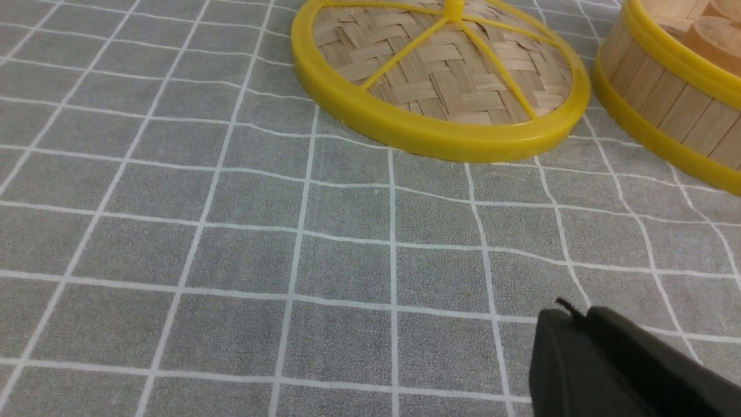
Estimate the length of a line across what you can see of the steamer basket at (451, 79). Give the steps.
True span ~ 21.2 cm
Edges: (301, 81), (588, 81)
Span in the image = 588 - 301 = 287 px
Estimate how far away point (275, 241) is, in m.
0.258
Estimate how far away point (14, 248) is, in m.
0.233
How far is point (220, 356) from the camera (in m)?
0.214
